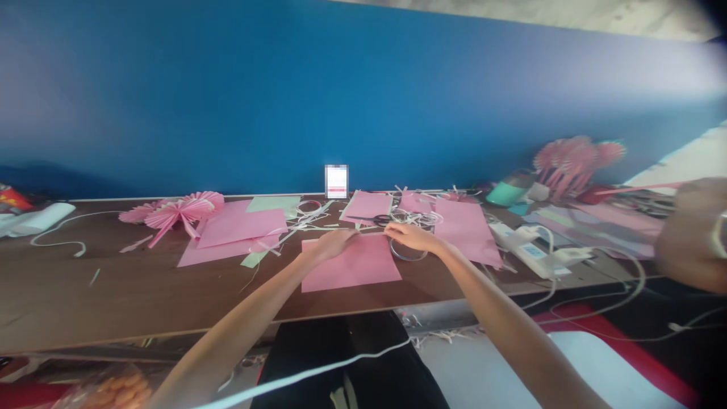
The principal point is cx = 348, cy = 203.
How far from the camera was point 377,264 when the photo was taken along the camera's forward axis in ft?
1.342

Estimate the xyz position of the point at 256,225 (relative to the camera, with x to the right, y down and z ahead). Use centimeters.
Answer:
(-26.5, 8.3, 51.1)

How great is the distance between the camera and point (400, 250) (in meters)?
0.438

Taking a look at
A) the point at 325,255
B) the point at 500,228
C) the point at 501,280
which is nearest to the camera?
the point at 325,255

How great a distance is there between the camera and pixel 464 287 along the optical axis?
12.22 inches

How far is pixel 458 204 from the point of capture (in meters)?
0.612

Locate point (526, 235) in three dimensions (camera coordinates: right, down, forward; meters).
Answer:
(0.446, 0.102, 0.444)

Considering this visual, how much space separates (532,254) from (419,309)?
762mm

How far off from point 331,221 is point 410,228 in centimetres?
24.6

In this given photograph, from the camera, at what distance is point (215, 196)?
1.995 feet

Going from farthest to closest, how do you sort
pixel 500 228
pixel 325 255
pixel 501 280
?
pixel 500 228 > pixel 501 280 > pixel 325 255

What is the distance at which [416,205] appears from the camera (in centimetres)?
62.5

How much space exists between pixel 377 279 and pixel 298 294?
0.167 meters

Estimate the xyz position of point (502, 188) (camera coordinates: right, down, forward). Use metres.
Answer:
(0.547, -0.076, 0.631)

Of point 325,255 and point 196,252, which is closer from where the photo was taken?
point 325,255

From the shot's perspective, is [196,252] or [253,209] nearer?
[196,252]

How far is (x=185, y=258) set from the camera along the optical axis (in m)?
0.410

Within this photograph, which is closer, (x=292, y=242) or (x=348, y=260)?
(x=348, y=260)

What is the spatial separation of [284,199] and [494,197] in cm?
77.8

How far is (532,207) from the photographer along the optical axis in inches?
26.44

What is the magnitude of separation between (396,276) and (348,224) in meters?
0.225

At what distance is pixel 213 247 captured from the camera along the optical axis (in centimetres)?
43.8

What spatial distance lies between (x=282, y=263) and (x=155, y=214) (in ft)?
1.410
